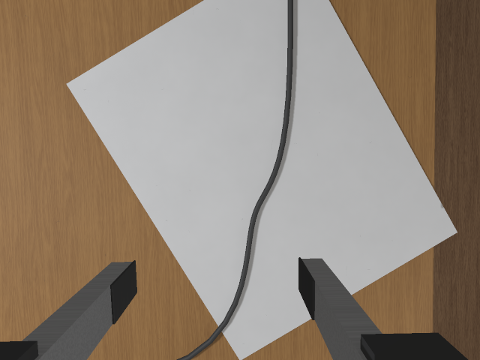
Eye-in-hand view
[request] In the gripper's own frame, where vertically is the point at (170, 148) compared with the gripper's line of pointing (inches)?
[reply] 2.5 in up
[request] I'm trying to aim at the point at (48, 149) — tell me the sideways and up/down shift. Answer in inches.
[reply] 8.8 in left / 2.4 in up
[request] Could you tell me how far to the left or right the point at (170, 148) is from the fingers (inches)?
[reply] 2.9 in left
[request] How far into the scene is the point at (92, 49), counting from the camera (inches)?
[reply] 14.2 in
[request] How far to the left or right of where the gripper is pointing is the point at (92, 49) (inches)?
[reply] 6.6 in left
[request] vertical offset of the point at (92, 49) from the tool axis in the gripper's frame (inches)?
[reply] 7.2 in up
